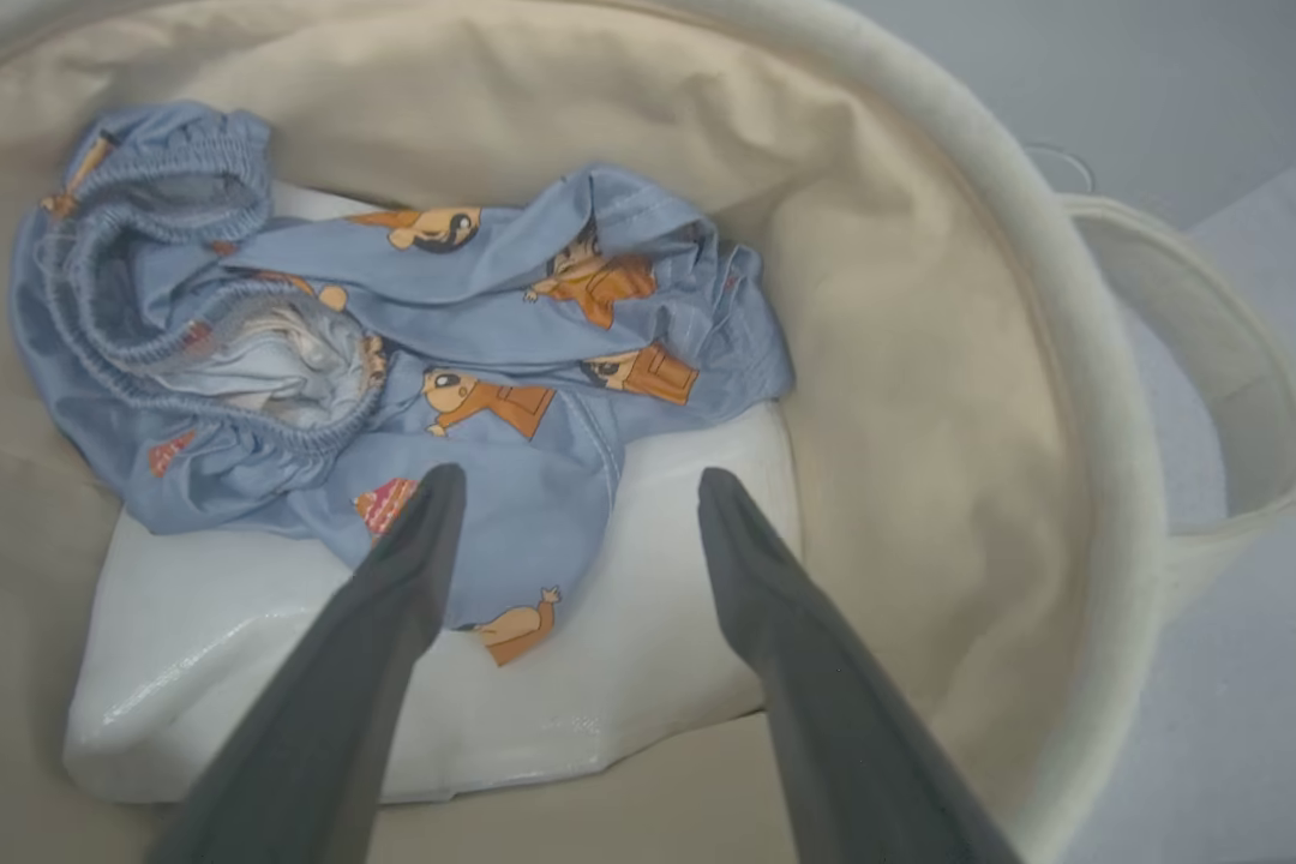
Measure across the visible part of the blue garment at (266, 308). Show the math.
True span ≈ 20.3 cm
Edge pixels: (22, 225), (640, 436)
Span in the image = √((640 − 22)² + (436 − 225)²) = 653 px
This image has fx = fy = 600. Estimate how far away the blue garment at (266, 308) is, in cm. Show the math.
Distance from the camera = focal length × true span / span in the image = 600 × 20.3 / 653 = 18.7 cm
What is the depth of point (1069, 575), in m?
0.111
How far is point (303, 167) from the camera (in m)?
0.196
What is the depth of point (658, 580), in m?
0.195
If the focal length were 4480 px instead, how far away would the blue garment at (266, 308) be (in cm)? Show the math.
Distance from the camera = focal length × true span / span in the image = 4480 × 20.3 / 653 = 139.3 cm
